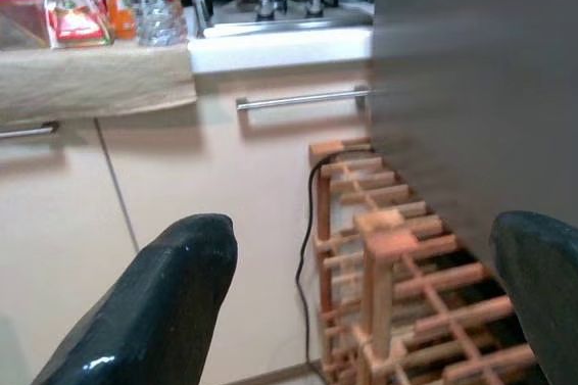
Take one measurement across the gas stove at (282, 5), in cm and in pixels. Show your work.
Actual size ≈ 25.2 cm
Edge pixels: (197, 12), (338, 1)
Size in the image = sqrt((338 - 197)^2 + (12 - 1)^2) = 141 px
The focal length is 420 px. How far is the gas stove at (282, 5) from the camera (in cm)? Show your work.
Depth = focal length * actual size / size in the image = 420 * 25.2 / 141 = 75.1 cm
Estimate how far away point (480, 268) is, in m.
0.411
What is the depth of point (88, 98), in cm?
51.7
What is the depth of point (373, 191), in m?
0.546
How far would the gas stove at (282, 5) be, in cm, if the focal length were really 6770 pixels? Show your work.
Depth = focal length * actual size / size in the image = 6770 * 25.2 / 141 = 1210.0 cm
